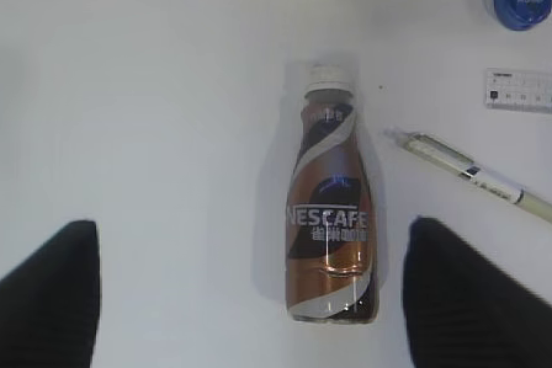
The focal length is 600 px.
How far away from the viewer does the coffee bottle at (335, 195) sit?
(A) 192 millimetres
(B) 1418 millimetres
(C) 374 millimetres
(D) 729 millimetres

(C) 374 millimetres

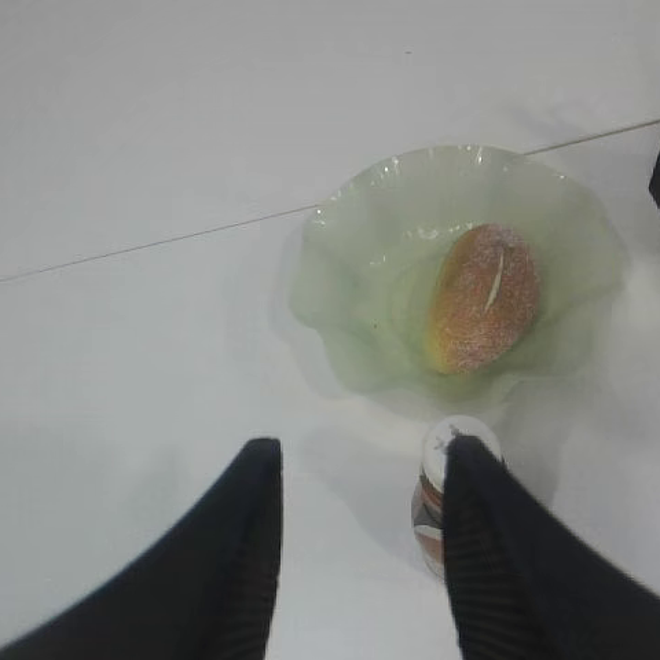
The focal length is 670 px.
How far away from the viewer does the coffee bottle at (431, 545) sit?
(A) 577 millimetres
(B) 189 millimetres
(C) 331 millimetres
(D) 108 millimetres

(C) 331 millimetres

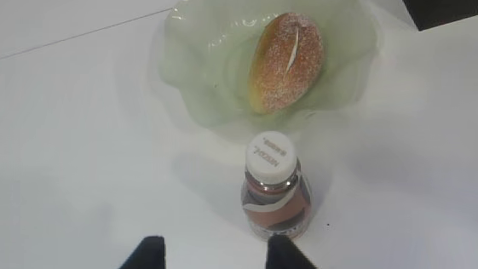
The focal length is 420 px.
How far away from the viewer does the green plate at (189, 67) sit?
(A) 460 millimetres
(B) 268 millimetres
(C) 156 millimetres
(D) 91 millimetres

(A) 460 millimetres

